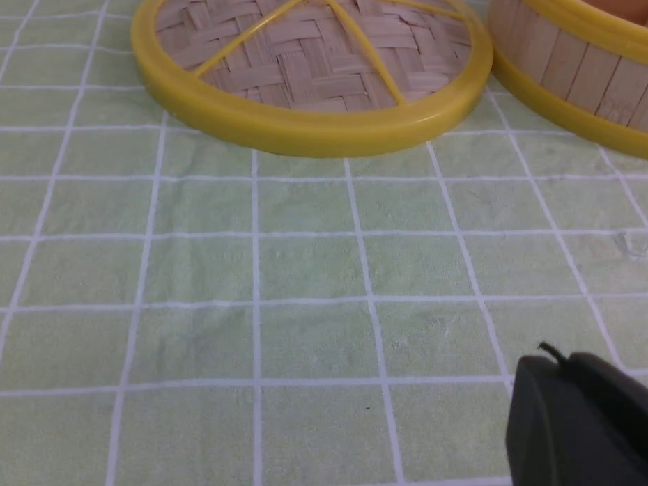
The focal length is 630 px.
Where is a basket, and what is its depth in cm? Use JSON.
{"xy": [647, 91], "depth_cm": 32.9}
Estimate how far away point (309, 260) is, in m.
0.274
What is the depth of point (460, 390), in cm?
23.4
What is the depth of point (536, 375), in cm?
10.5
